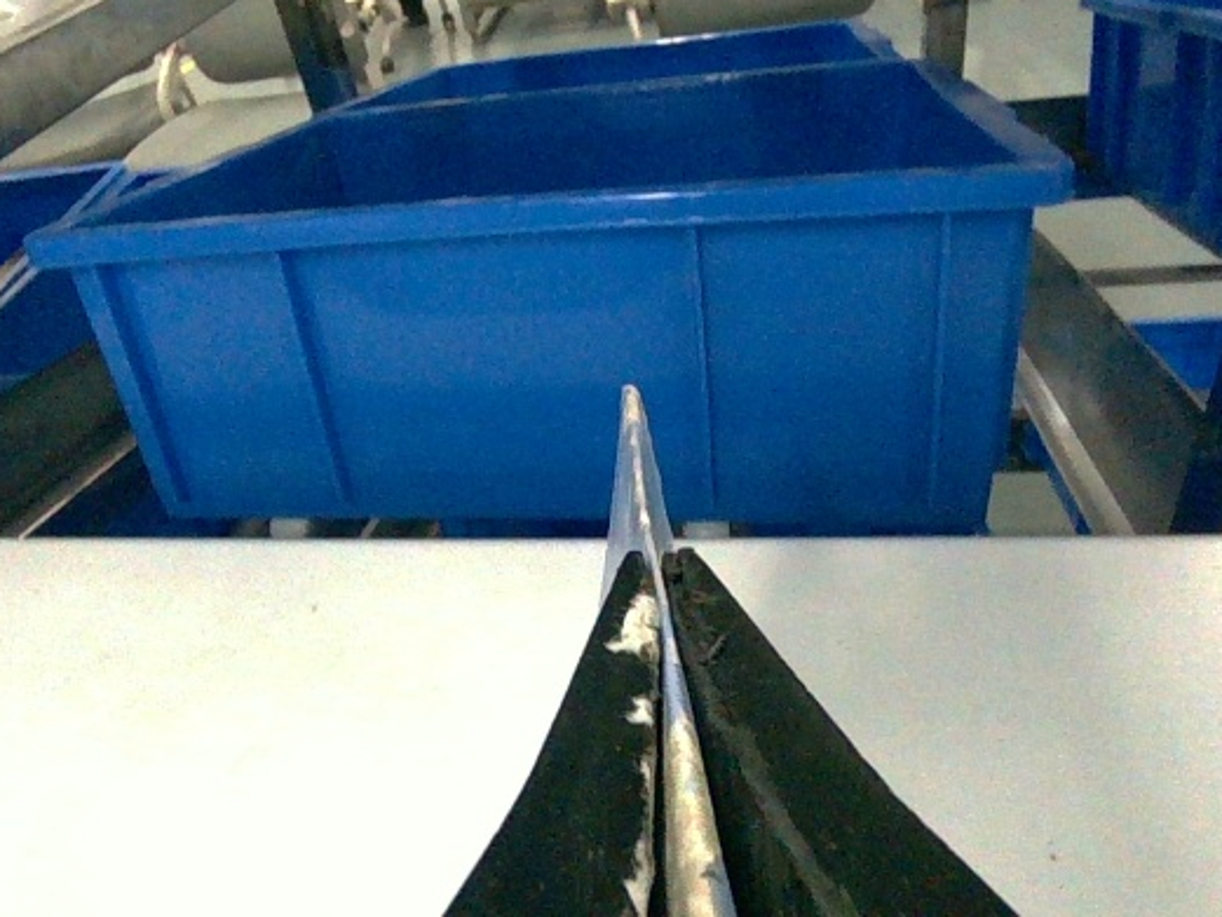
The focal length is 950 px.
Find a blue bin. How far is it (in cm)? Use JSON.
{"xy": [341, 336], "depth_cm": 44.8}
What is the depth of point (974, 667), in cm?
32.2
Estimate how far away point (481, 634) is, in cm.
36.7
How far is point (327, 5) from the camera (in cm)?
100.5
